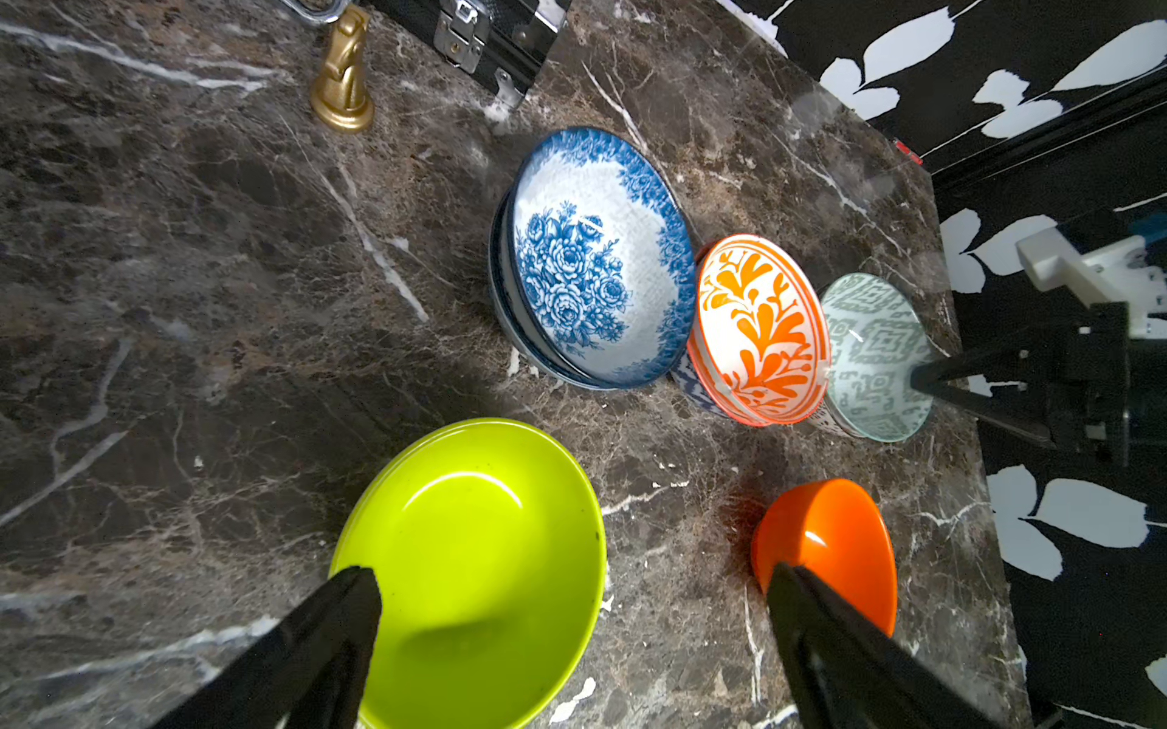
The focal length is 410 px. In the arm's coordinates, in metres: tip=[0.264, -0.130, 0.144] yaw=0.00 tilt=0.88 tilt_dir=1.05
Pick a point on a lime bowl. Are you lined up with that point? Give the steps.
Lime bowl: at (476, 522)
Where the gripper would land if lowered vertically: (443, 526)
Gap right in the image ≈ 0.015 m
Gap up in the image ≈ 0.001 m
Image right, in the arm's axes = (cos(yaw), sin(yaw)) = (cos(0.00), sin(0.00)) = (1.000, 0.000)
Image up, in the arm's axes = (-sin(yaw), cos(yaw)) = (0.000, 1.000)
Move = gap right × image right + gap up × image up = 0.015 × (1.000, 0.000) + 0.001 × (0.000, 1.000) = (0.015, 0.001) m
Target = tip + move = (0.264, -0.130) + (0.015, 0.001) = (0.279, -0.129) m
Length of the move = √(0.015² + 0.001²) = 0.015 m
Lined up (within 0.02 m)? 0.015 < 0.02, so yes
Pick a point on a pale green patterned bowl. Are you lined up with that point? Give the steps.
Pale green patterned bowl: at (873, 406)
Where the gripper would land if lowered vertically: (443, 526)
Gap right in the image ≈ 0.311 m
Gap up in the image ≈ 0.070 m
Image right, in the arm's axes = (cos(yaw), sin(yaw)) = (cos(0.00), sin(0.00)) = (1.000, 0.000)
Image up, in the arm's axes = (-sin(yaw), cos(yaw)) = (0.000, 1.000)
Move = gap right × image right + gap up × image up = 0.311 × (1.000, 0.000) + 0.070 × (0.000, 1.000) = (0.311, 0.070) m
Target = tip + move = (0.264, -0.130) + (0.311, 0.070) = (0.575, -0.060) m
Length of the move = √(0.311² + 0.070²) = 0.319 m
Lined up (within 0.02 m)? 0.319 ≥ 0.02, so no
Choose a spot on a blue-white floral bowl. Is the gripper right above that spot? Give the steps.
Blue-white floral bowl: at (602, 249)
Where the gripper would land if lowered vertically: (443, 526)
Gap right in the image ≈ 0.074 m
Gap up in the image ≈ 0.144 m
Image right, in the arm's axes = (cos(yaw), sin(yaw)) = (cos(0.00), sin(0.00)) = (1.000, 0.000)
Image up, in the arm's axes = (-sin(yaw), cos(yaw)) = (0.000, 1.000)
Move = gap right × image right + gap up × image up = 0.074 × (1.000, 0.000) + 0.144 × (0.000, 1.000) = (0.074, 0.144) m
Target = tip + move = (0.264, -0.130) + (0.074, 0.144) = (0.338, 0.014) m
Length of the move = √(0.074² + 0.144²) = 0.162 m
Lined up (within 0.02 m)? 0.162 ≥ 0.02, so no
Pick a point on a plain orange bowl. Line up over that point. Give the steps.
Plain orange bowl: at (820, 530)
Where the gripper would land if lowered vertically: (443, 526)
Gap right in the image ≈ 0.280 m
Gap up in the image ≈ -0.017 m
Image right, in the arm's axes = (cos(yaw), sin(yaw)) = (cos(0.00), sin(0.00)) = (1.000, 0.000)
Image up, in the arm's axes = (-sin(yaw), cos(yaw)) = (0.000, 1.000)
Move = gap right × image right + gap up × image up = 0.280 × (1.000, 0.000) + (-0.017) × (0.000, 1.000) = (0.280, -0.017) m
Target = tip + move = (0.264, -0.130) + (0.280, -0.017) = (0.544, -0.147) m
Length of the move = √(0.280² + (-0.017)²) = 0.281 m
Already lined up (within 0.02 m)? 0.281 ≥ 0.02, so no
